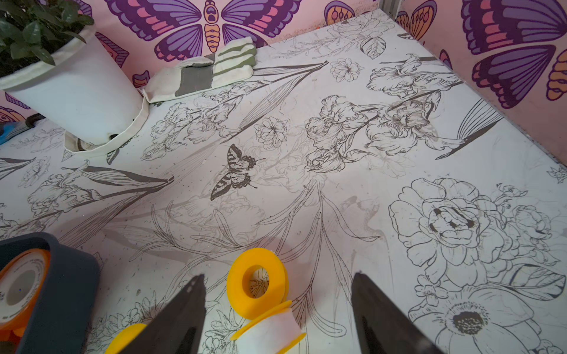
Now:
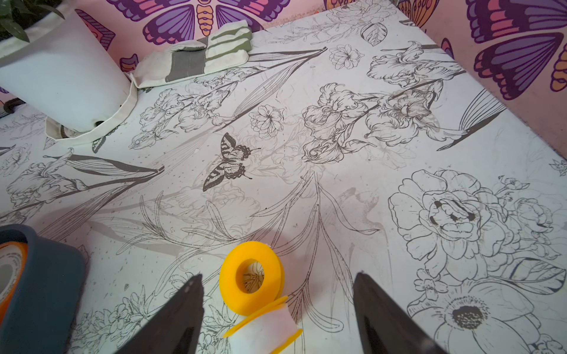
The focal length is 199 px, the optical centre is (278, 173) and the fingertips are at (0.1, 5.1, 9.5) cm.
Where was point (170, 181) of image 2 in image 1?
[180, 191]
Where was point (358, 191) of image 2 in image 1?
[359, 199]
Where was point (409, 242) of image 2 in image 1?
[409, 248]
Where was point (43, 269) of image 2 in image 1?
[63, 274]
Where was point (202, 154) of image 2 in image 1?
[209, 164]
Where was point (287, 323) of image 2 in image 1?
[291, 326]
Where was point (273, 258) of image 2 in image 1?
[278, 264]
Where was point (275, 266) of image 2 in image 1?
[280, 272]
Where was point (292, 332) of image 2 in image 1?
[296, 335]
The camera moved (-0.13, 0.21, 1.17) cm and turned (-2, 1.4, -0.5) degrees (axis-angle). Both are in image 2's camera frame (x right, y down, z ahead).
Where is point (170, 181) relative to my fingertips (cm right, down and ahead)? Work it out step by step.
In image 1: (180, 191)
Lens distortion: small
Corrected for the turn = (180, 191) rotated by (2, -1.4, 0.5) degrees = (174, 183)
Parallax in x = 174 - 170 = 4 px, too small to triangulate
Estimated depth ≈ 28.0 cm
Right of the camera = (x - centre x) × depth / focal length = (170 - 278) × 28.0 / 199 = -15.2 cm
Down from the camera = (y - centre y) × depth / focal length = (181 - 173) × 28.0 / 199 = 1.1 cm
From the fingertips = (right, down, depth) - fingertips = (-15.2, 1.1, 28.0) - (0.1, 5.1, 9.5) = (-15.3, -4.0, 18.5) cm
Would closing now pinch that exact spot? no
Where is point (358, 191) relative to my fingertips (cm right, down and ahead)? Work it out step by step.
In image 1: (359, 199)
Lens distortion: small
Corrected for the turn = (359, 199) rotated by (2, -1.4, 0.5) degrees = (353, 192)
Parallax in x = 353 - 358 = -5 px, too small to triangulate
Estimated depth ≈ 23.0 cm
Right of the camera ≈ 9.2 cm
Down from the camera ≈ 1.9 cm
From the fingertips = (right, down, depth) - fingertips = (9.2, 1.9, 23.0) - (0.1, 5.1, 9.5) = (9.1, -3.2, 13.5) cm
Would closing now pinch that exact spot? no
